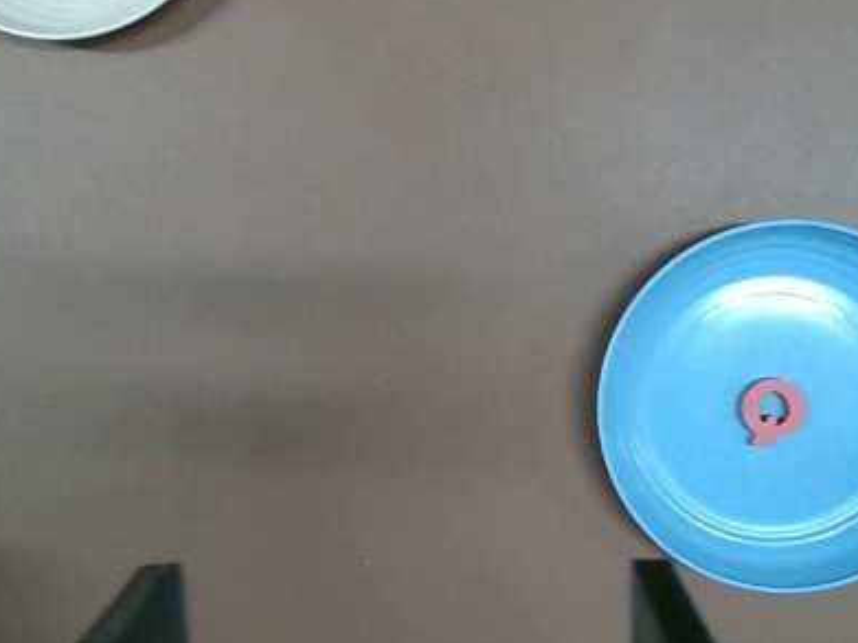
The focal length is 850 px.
Along the approach direction, how far must the gripper still advance to reach the blue plate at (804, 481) in centimeters? Reply in plain English. Answer: 28.5 centimetres more.
If I wanted my jaws lined up with the blue plate, how far would I slide sideways in centimeters? Reply in plain English. Answer: Just about 19.7 centimetres to the right.
